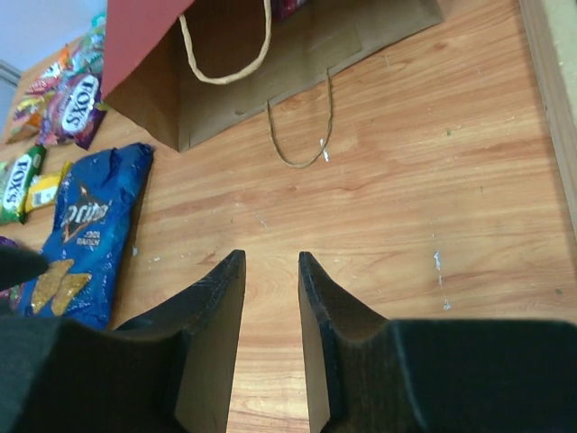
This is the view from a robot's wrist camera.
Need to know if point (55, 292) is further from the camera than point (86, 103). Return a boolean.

False

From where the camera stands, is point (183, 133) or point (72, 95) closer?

Point (183, 133)

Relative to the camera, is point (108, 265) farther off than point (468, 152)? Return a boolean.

True

